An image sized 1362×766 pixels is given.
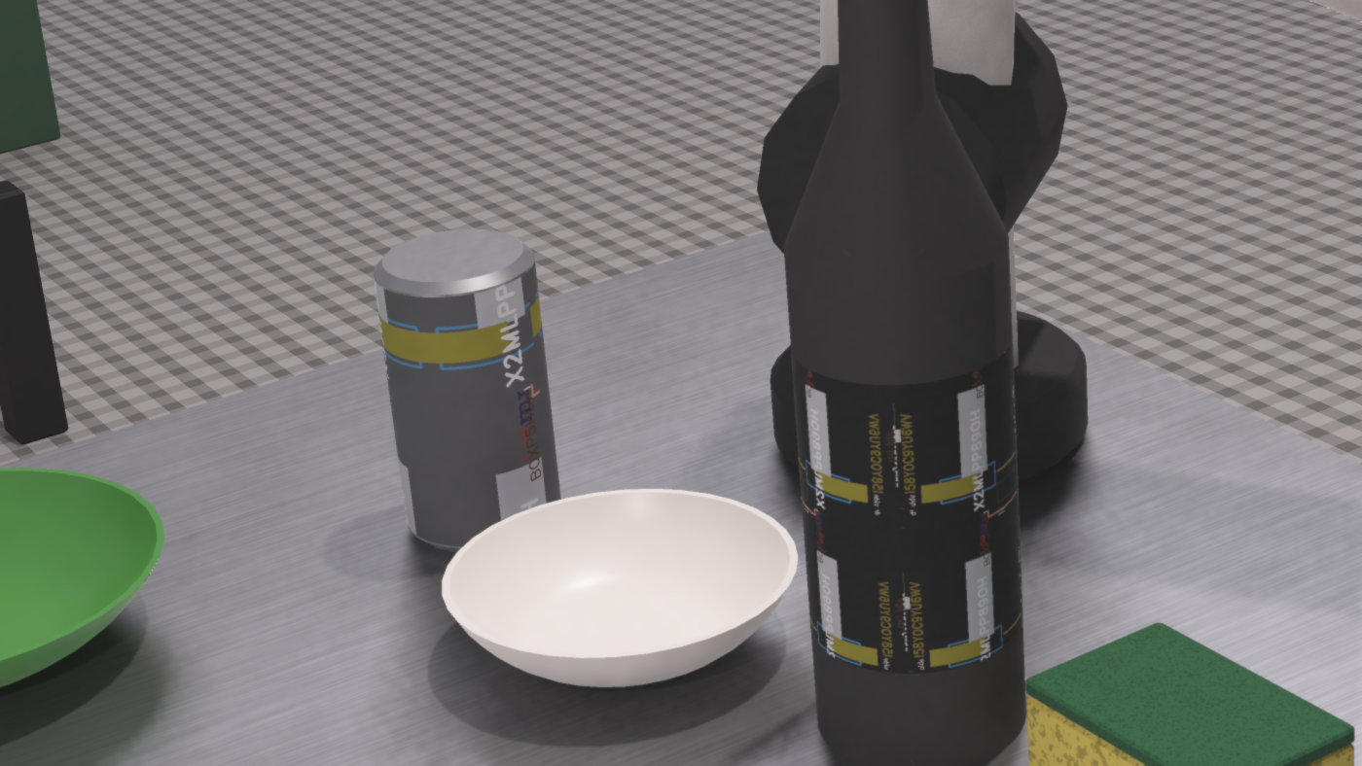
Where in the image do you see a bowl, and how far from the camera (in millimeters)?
(621, 584), 1143 millimeters

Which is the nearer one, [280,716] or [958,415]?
[958,415]

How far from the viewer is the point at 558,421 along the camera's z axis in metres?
1.30

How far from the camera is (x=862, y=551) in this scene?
978mm

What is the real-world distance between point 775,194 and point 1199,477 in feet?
0.70

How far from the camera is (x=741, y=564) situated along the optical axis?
112.7 cm

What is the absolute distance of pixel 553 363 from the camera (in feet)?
4.48

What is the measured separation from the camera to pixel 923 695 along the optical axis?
99.5 cm

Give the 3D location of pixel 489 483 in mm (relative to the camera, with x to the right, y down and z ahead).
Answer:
(-78, 41, 1174)

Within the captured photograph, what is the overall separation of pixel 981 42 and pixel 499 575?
28.9 centimetres

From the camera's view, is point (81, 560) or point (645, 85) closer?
point (81, 560)

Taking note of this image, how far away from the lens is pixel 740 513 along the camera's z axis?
1135 millimetres

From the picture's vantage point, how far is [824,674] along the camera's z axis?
1.02 m

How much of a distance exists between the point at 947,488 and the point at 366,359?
49.1cm

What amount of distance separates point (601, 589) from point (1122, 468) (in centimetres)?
23.5

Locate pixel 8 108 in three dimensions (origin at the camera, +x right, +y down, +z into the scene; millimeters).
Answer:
(-873, -357, 3714)

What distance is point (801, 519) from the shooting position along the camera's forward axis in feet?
3.92

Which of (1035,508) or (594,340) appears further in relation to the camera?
(594,340)
